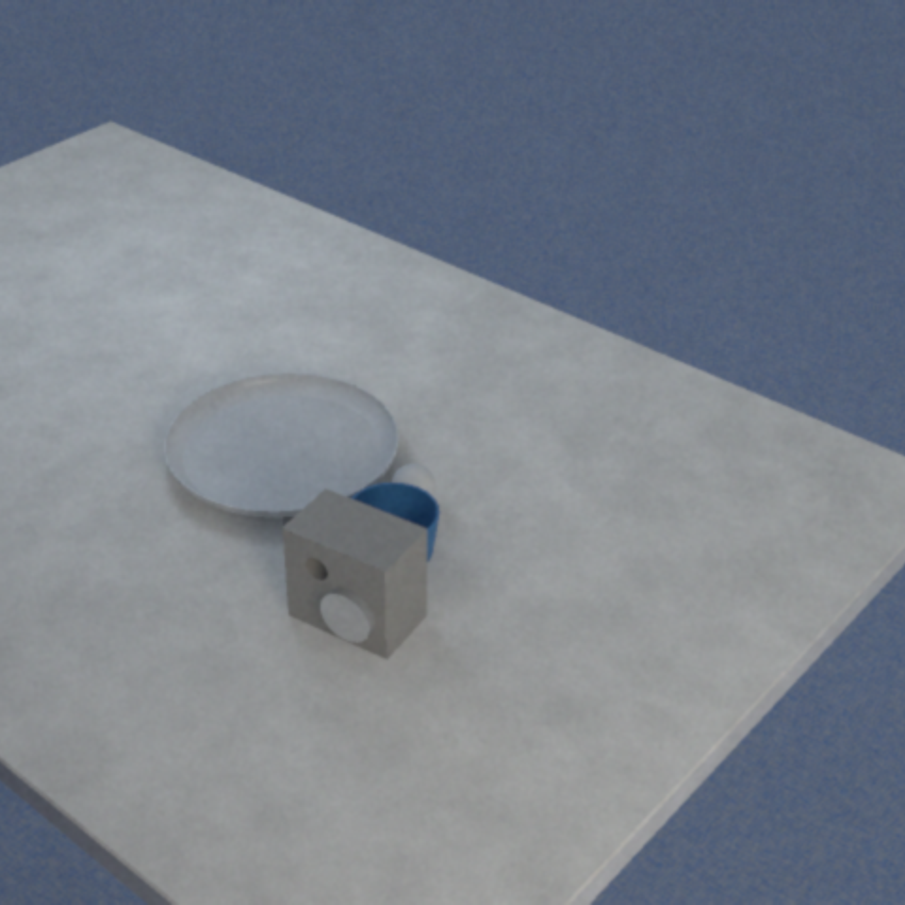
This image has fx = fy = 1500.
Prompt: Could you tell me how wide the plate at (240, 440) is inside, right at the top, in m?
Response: 0.212 m

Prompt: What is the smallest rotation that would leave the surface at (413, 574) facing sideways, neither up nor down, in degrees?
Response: 0 degrees

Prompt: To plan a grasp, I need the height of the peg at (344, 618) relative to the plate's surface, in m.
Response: 0.009 m

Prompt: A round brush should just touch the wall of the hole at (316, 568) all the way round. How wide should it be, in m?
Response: 0.021 m

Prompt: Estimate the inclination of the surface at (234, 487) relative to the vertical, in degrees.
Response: 90 degrees

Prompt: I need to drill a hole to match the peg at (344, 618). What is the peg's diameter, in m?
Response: 0.046 m

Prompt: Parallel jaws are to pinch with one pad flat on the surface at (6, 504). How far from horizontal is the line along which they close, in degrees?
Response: 90 degrees

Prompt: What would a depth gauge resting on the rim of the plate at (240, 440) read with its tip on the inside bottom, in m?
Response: 0.016 m

